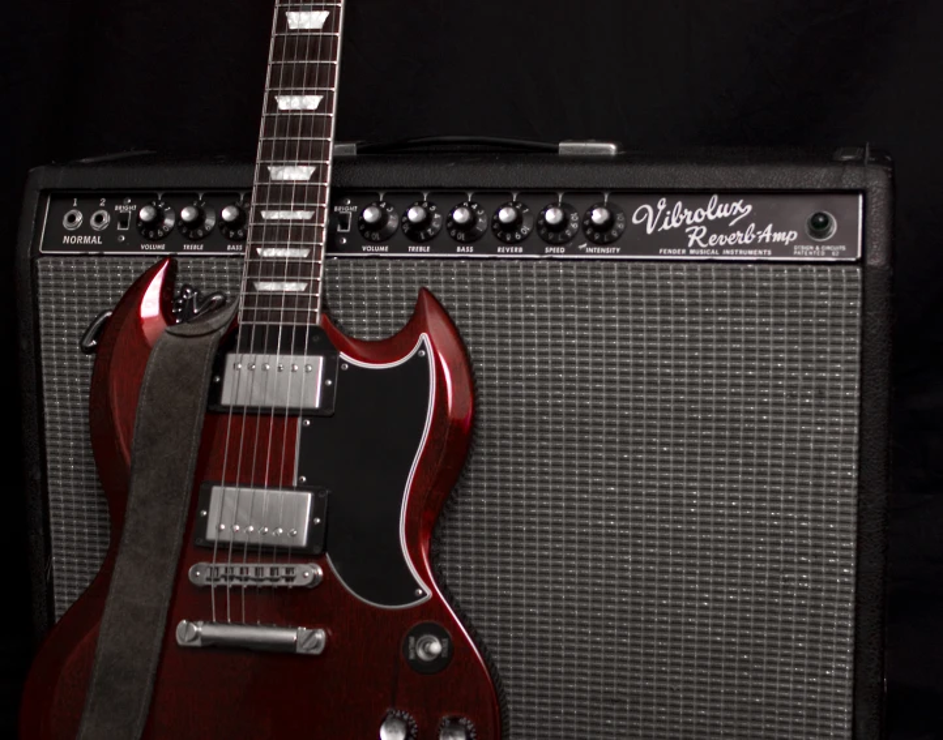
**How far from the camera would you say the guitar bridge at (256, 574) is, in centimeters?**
I'd say 148.0 cm.

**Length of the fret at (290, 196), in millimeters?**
Somewhere around 54 mm.

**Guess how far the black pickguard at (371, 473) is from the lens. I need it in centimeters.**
Maybe 149.0 cm.

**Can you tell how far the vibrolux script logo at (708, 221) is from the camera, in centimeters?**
Close to 149.1 cm.

